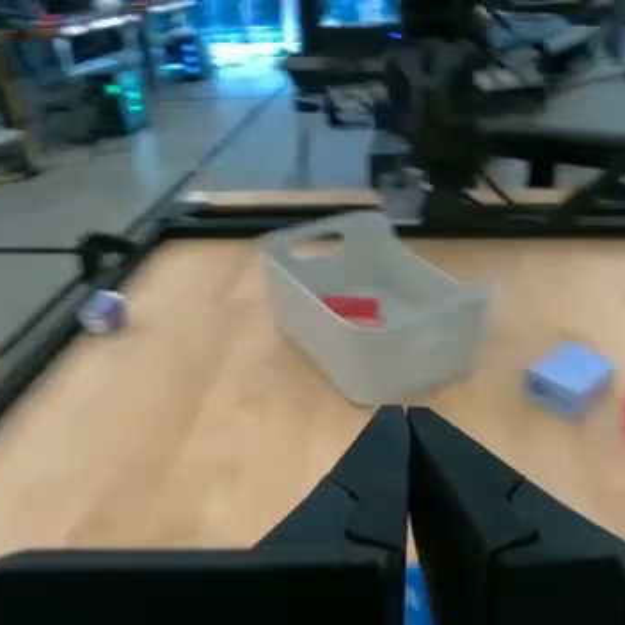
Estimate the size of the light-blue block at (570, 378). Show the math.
Real size: about 4.7 cm
Endpoints: (547, 357), (594, 401)
Apparent size = sqrt((594 - 547)^2 + (401 - 357)^2) = 64 px
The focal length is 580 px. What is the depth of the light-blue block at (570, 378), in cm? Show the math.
Depth = focal length * real size / apparent size = 580 * 4.7 / 64 = 42.6 cm
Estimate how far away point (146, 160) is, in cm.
376.9
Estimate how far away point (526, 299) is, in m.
0.591
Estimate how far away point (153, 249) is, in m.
0.730
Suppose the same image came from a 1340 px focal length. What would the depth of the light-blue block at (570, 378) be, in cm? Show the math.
Depth = focal length * real size / apparent size = 1340 * 4.7 / 64 = 98.4 cm
